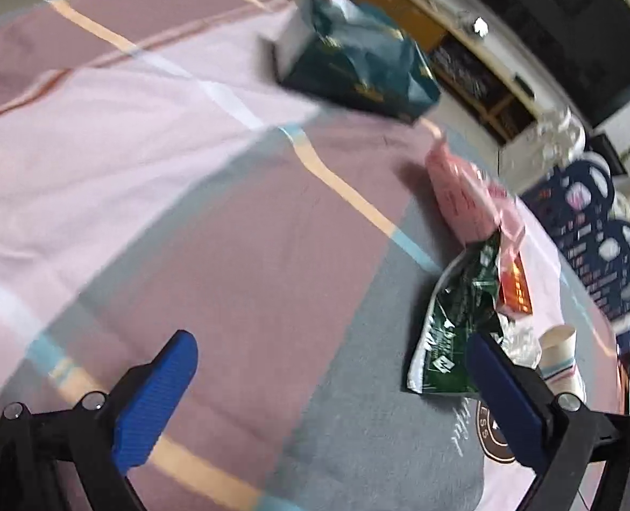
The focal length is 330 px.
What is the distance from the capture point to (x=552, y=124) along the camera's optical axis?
1.405 metres

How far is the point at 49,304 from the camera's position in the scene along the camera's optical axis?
11.4cm

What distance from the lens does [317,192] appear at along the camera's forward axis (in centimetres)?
22.5

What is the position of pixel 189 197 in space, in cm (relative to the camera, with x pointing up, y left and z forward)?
(3.2, 7.1, 17.5)

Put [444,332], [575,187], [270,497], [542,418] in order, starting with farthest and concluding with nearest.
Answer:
[575,187]
[444,332]
[270,497]
[542,418]

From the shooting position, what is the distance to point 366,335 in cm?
19.5

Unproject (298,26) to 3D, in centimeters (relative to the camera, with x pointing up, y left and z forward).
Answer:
(20.2, 1.6, 24.1)

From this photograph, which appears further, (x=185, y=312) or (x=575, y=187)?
(x=575, y=187)

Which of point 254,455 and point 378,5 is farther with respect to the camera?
point 378,5

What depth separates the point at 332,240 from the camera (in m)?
0.213

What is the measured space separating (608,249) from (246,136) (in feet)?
5.944

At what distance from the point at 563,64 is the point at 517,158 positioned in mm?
1025

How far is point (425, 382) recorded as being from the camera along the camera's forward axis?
0.195 meters

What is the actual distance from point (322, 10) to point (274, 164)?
0.154 meters

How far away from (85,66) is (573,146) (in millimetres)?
1650

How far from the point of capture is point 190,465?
11.7 cm

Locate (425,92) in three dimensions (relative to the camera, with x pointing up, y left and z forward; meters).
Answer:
(0.161, -0.109, 0.285)

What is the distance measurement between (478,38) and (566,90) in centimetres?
81.5

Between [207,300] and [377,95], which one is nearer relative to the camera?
[207,300]

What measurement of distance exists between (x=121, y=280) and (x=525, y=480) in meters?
0.344

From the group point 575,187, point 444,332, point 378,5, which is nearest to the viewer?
point 444,332

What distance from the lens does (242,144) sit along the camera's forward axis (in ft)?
0.659

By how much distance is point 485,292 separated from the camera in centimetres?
19.8
